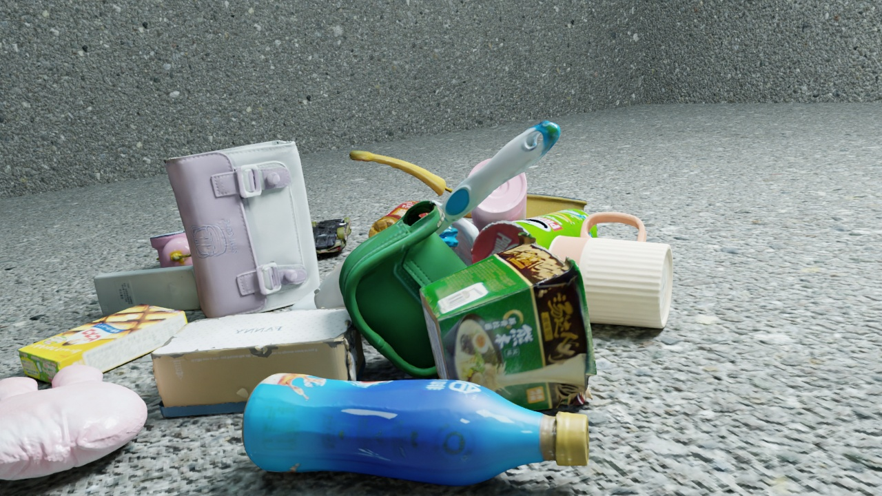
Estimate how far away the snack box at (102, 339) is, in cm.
67.4
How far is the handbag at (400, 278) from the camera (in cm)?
54.4
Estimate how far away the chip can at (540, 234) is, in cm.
70.7
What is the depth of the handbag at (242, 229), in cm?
75.8
